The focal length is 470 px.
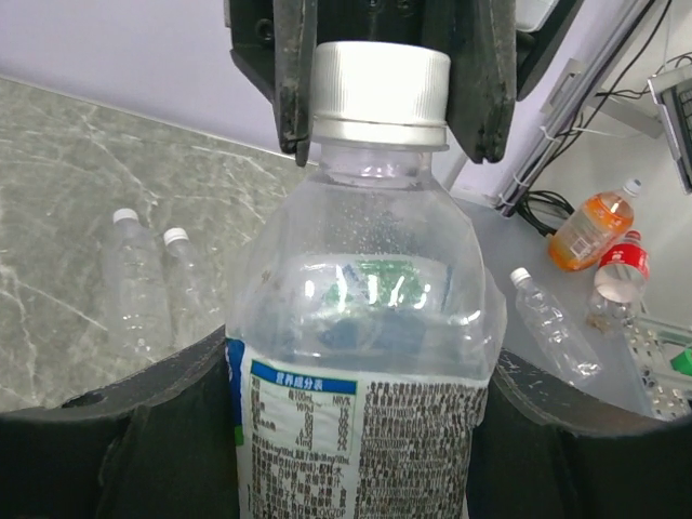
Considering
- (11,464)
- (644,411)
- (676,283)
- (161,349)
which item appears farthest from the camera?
(676,283)

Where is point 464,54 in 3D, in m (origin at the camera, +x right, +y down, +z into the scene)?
(0.024, -0.042, 0.093)

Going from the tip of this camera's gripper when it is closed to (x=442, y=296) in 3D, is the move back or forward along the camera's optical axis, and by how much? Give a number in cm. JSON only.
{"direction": "back", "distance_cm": 6.1}

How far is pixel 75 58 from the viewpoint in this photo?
0.841 metres

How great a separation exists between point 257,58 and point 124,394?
8.9cm

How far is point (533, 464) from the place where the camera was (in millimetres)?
63

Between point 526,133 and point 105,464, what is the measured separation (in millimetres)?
929

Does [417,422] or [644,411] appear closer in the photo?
[417,422]

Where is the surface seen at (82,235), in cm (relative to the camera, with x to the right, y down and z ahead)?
(-35.4, -3.3, 65.4)

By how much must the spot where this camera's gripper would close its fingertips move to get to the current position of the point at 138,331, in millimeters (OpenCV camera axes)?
(-254, 69, 432)

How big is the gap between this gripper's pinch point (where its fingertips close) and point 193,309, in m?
0.514

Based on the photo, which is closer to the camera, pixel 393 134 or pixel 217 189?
pixel 393 134

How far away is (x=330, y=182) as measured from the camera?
0.096 m

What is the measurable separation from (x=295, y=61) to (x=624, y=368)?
85.7 cm

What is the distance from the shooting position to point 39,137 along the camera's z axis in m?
0.754

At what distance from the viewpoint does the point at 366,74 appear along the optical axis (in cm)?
8.7

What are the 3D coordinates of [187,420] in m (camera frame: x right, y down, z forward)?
(-0.026, 0.027, 0.080)

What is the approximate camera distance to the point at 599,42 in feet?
2.415

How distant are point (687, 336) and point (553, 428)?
99.1 cm

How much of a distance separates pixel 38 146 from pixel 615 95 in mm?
945

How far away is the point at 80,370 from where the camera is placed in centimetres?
53.6

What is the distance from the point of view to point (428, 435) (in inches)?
3.41

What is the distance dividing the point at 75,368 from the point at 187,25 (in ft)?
1.839

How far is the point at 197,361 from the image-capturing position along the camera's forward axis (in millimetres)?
100

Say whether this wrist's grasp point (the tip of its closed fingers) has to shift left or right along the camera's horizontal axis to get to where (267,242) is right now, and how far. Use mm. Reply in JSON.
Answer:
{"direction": "left", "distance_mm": 21}

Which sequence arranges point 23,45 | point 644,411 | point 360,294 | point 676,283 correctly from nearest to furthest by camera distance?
1. point 360,294
2. point 644,411
3. point 23,45
4. point 676,283

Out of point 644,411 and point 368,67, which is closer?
point 368,67
